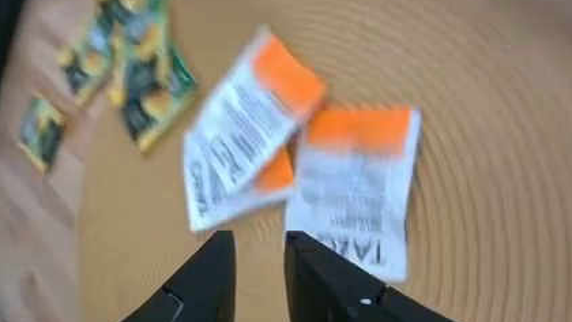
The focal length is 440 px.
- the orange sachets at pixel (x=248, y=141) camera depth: 0.256 m.
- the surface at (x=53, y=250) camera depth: 0.387 m.
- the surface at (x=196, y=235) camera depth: 0.283 m.
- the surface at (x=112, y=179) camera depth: 0.338 m.
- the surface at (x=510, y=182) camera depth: 0.191 m.
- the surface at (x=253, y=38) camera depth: 0.274 m.
